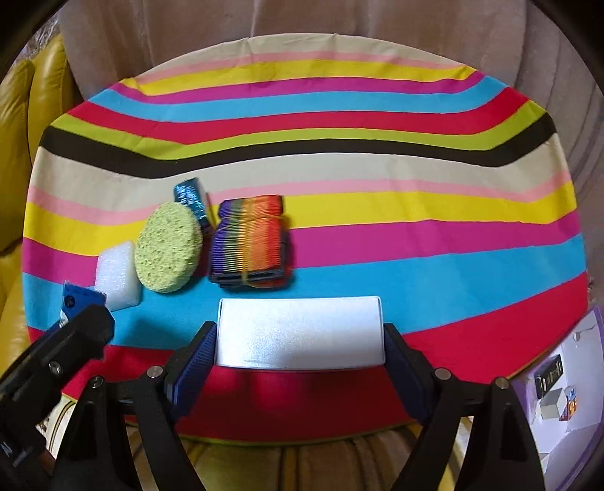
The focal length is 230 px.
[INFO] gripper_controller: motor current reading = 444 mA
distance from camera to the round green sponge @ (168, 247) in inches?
6.7

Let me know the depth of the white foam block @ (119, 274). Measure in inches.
6.5

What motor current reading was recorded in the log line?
The recorded motor current reading was 444 mA.

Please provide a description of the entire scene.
A black gripper holds a box over a surface covered with a brightly striped cloth. Several small items rest on the cloth, including an oval, sponge-like object and a multicoloured bundle. Yellow upholstery and a greyish-brown fabric are visible in the background, and an open container holding small items stands at the right.

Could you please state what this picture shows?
The picture shows a gripper holding a box above a striped cloth on which several small objects are resting.

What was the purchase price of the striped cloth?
The photo cannot reveal its price.

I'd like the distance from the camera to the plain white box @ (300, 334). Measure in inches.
4.1

